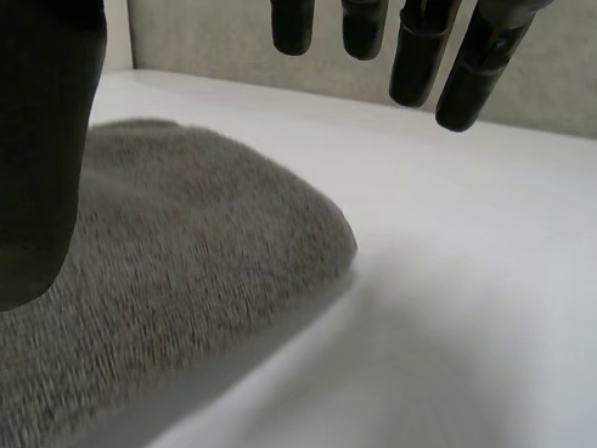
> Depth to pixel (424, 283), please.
About 303 mm
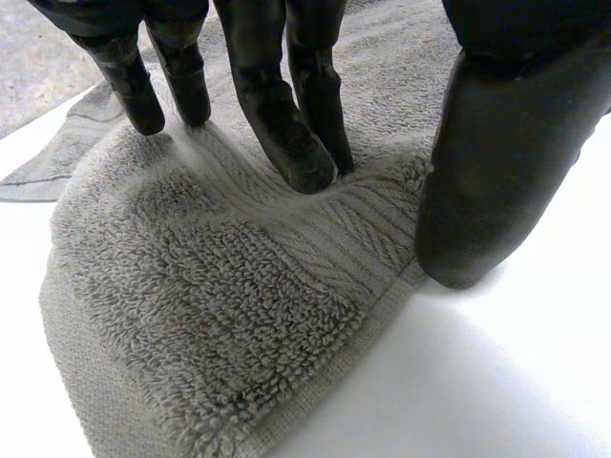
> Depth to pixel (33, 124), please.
About 547 mm
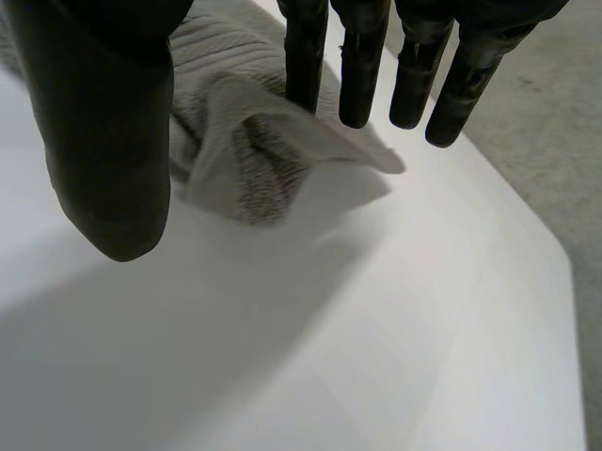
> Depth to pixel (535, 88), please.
About 522 mm
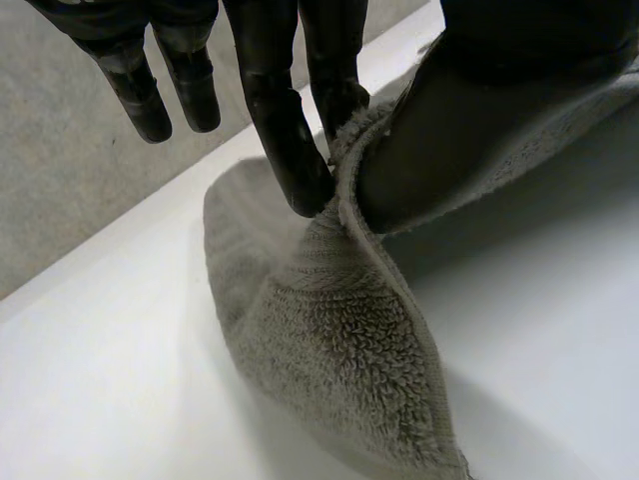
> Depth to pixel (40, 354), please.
About 399 mm
